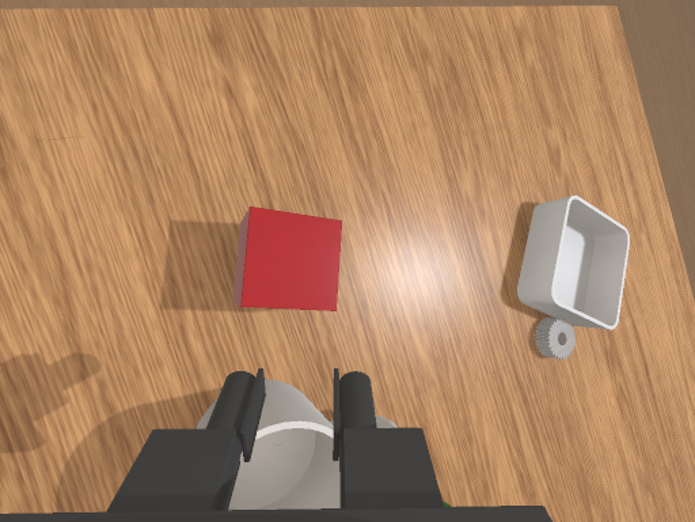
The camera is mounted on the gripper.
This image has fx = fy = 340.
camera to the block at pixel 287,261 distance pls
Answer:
18.0 centimeters
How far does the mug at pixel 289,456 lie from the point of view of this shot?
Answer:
21.9 centimeters
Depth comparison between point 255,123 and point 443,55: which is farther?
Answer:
point 443,55
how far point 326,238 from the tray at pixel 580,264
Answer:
29.6 centimeters
